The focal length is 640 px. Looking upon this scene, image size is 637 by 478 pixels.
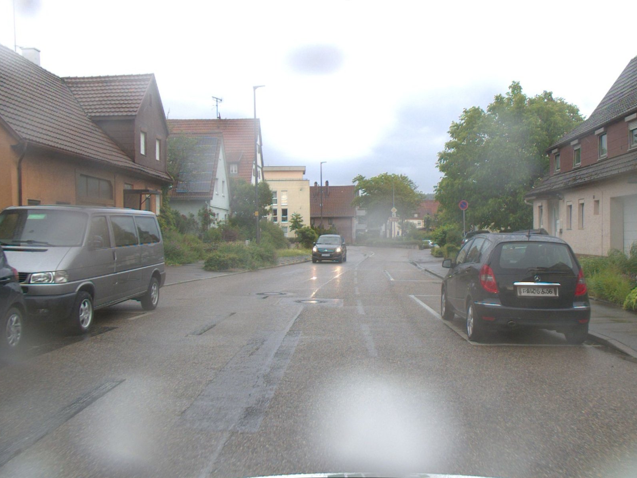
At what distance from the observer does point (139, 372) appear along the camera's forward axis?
7.16 metres

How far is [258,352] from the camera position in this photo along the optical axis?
8461mm

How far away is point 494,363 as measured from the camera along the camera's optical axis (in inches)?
311

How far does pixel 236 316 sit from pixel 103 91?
73.0 ft

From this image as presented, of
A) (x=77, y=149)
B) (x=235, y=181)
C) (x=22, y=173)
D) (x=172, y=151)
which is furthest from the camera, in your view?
(x=235, y=181)

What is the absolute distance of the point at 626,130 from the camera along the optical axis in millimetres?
21250

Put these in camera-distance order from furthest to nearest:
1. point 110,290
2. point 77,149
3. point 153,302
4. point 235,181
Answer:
point 235,181
point 77,149
point 153,302
point 110,290

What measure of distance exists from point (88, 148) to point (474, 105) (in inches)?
846

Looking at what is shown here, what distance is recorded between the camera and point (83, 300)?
9.68m

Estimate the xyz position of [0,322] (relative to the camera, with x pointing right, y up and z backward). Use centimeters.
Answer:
(-374, -93, -774)

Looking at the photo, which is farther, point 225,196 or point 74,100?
point 225,196

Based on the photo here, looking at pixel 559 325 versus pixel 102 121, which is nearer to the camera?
pixel 559 325

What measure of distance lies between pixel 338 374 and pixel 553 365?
269 centimetres

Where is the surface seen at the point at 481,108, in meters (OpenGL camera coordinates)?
(10.13, 7.72, -39.49)

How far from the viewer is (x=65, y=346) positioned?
8.87 m

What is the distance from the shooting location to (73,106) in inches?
1133

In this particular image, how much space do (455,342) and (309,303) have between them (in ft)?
17.9

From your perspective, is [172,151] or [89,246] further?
[172,151]

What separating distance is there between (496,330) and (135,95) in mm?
25116

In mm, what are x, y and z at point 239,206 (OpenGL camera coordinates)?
(-6349, 2459, -52209)

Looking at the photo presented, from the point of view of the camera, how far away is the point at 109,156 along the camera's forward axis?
26235 mm

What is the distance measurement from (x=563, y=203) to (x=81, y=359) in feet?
76.2

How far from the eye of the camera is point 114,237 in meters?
11.0
